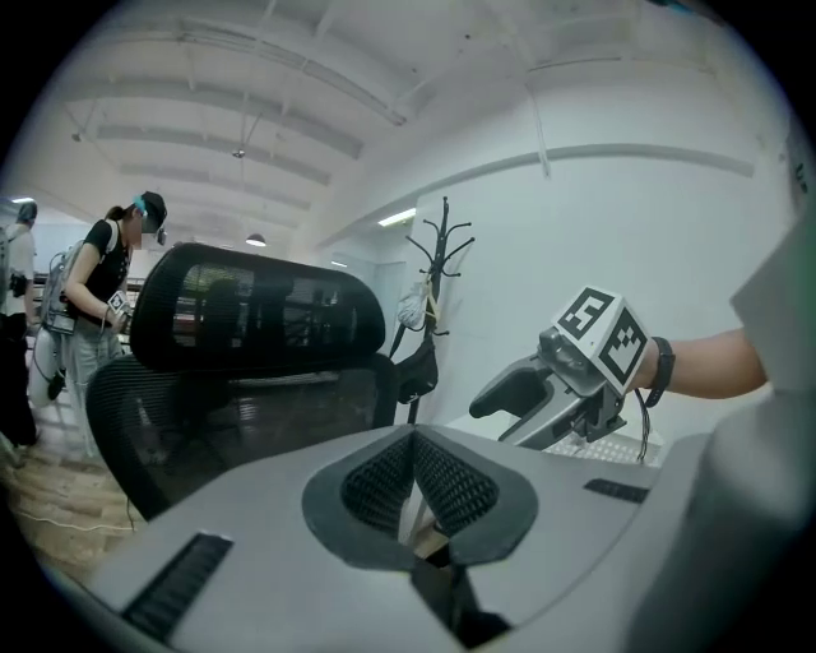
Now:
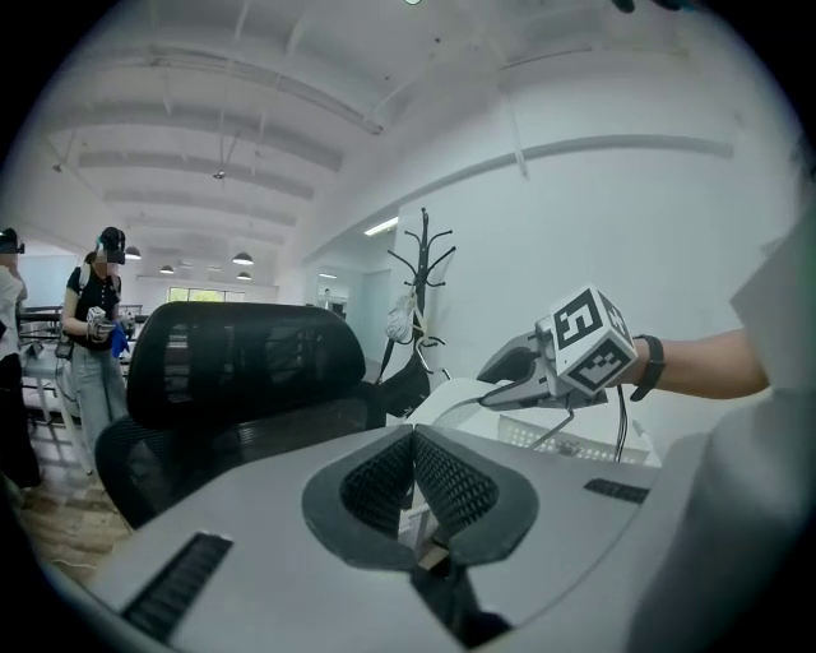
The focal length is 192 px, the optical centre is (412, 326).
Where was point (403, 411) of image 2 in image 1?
[409, 397]
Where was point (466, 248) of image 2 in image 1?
[484, 240]
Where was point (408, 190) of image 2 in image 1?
[427, 182]
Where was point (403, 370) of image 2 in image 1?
[412, 356]
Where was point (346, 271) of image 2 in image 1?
[358, 260]
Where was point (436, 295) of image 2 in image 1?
[451, 285]
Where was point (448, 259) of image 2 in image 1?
[465, 250]
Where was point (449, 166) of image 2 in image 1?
[471, 160]
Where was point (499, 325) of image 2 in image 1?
[510, 320]
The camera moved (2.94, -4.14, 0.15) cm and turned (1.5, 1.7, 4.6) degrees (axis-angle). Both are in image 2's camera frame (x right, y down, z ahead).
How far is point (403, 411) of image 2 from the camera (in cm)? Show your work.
Match in image 1: (409, 397)
Lens distortion: small
Corrected for the turn = (409, 397) rotated by (-1.5, -1.7, -4.6) degrees = (409, 403)
Disparity in y = 403 - 411 = -8 px, too small to triangulate
Depth ≈ 92.6 cm
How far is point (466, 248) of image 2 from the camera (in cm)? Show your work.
Match in image 1: (484, 240)
Lens distortion: small
Corrected for the turn = (484, 240) rotated by (-1.5, -1.7, -4.6) degrees = (470, 242)
Disparity in y = 242 - 248 = -6 px, too small to triangulate
Depth ≈ 106.9 cm
